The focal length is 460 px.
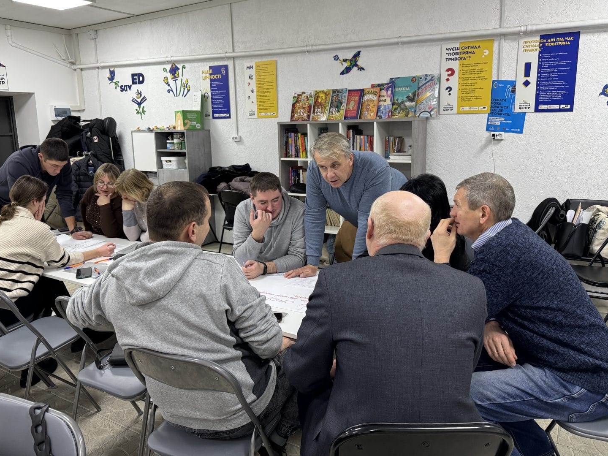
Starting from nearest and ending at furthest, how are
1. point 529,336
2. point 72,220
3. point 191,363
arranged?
point 191,363 → point 529,336 → point 72,220

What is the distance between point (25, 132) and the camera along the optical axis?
6.84 metres

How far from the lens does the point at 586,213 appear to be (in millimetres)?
3877

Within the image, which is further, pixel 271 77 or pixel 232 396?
pixel 271 77

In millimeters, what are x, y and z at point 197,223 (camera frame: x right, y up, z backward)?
(-347, 16, -1500)

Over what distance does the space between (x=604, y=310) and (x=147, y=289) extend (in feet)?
12.8

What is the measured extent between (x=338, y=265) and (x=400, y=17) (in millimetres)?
4070

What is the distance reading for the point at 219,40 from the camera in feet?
19.0

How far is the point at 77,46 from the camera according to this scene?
7111mm

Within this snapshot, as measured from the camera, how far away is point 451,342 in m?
1.16

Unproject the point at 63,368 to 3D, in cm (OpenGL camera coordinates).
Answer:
(-138, -81, -262)

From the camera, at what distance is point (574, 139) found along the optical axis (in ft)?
13.5

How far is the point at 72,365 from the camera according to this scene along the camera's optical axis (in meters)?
3.00

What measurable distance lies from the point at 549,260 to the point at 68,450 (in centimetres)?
151

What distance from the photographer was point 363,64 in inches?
193

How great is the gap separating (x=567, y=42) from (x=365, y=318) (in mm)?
3934

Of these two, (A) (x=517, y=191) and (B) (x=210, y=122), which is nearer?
(A) (x=517, y=191)

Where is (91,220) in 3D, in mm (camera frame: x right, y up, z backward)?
(-1690, 62, -3637)

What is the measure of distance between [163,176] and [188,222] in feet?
16.0

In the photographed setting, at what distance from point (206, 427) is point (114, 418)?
1286 millimetres

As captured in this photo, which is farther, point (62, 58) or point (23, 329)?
point (62, 58)

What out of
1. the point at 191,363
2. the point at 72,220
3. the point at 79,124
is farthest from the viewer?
the point at 79,124

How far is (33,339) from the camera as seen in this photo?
93.8 inches
